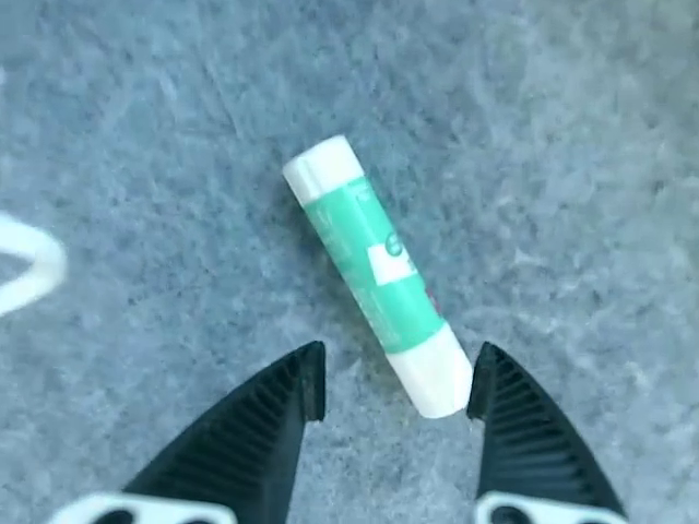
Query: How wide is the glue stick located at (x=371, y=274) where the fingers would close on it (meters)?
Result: Best guess: 0.018m.
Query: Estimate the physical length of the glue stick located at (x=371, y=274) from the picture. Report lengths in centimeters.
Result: Best guess, 7.7cm.
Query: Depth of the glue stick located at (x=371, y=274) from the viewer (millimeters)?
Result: 124mm from the camera.
